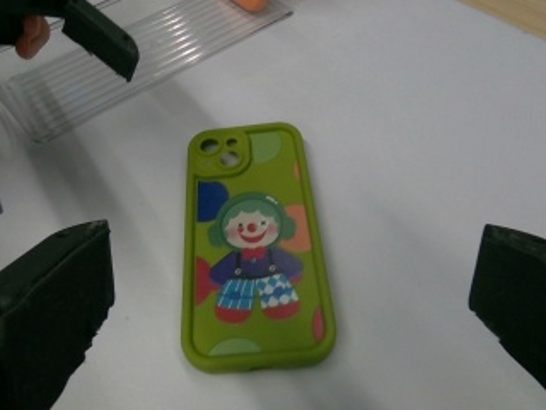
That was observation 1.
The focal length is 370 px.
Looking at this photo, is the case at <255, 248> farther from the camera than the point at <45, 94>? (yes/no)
No

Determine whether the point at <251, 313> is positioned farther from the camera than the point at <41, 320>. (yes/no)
Yes

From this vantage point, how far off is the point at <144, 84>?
0.299 meters

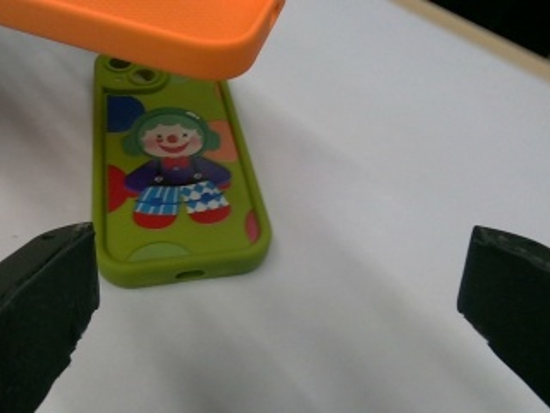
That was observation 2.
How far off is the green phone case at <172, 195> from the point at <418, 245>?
0.122 meters

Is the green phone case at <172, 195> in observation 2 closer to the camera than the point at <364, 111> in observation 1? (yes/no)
Yes

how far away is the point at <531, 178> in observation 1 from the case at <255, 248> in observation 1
0.173 meters

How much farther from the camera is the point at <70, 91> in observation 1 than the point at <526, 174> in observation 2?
0.059 meters

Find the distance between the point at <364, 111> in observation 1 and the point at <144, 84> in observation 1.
0.177 meters

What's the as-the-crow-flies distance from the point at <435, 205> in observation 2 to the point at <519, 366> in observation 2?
0.141 meters

